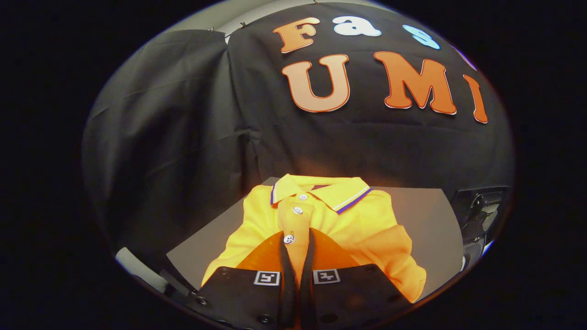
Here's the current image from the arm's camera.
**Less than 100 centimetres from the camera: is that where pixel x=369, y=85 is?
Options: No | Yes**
Yes

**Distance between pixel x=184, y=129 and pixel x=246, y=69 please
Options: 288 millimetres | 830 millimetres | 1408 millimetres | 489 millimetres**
489 millimetres

